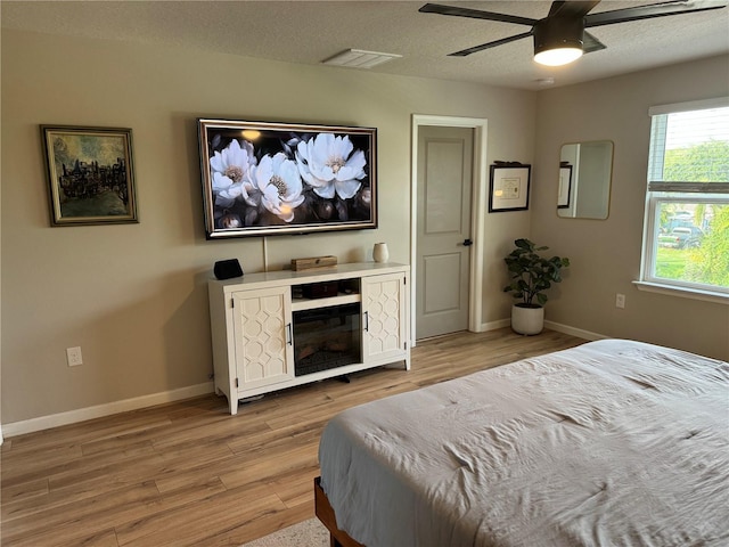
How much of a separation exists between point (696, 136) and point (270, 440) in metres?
3.83

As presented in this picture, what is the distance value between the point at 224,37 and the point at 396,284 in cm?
206

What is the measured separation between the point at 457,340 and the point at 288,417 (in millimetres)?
2117

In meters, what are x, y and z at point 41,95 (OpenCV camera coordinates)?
(-1.88, -1.04, 2.88)

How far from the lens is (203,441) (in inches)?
115

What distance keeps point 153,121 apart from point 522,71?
2858mm

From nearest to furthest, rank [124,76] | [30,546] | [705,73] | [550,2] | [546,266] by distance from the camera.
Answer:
[30,546]
[550,2]
[124,76]
[705,73]
[546,266]

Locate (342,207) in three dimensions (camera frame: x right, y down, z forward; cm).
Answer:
(-18, -52, 390)

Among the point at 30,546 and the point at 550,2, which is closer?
the point at 30,546

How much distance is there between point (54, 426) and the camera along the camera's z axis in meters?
3.11

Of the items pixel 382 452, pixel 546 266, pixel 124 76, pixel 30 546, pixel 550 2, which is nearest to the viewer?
pixel 382 452

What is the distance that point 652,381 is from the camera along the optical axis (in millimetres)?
2145

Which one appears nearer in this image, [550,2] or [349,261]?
[550,2]

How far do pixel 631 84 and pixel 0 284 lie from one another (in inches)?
190

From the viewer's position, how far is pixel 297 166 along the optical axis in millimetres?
3652

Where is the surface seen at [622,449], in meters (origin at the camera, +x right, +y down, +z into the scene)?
(0.84, 0.57, 1.61)

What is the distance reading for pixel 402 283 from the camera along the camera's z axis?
3.88 m

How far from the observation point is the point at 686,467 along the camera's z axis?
1.50m

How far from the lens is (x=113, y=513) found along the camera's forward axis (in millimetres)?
2283

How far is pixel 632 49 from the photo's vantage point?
133 inches

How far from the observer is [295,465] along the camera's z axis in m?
2.67

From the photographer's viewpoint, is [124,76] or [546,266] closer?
[124,76]

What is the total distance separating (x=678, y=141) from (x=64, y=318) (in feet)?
15.2
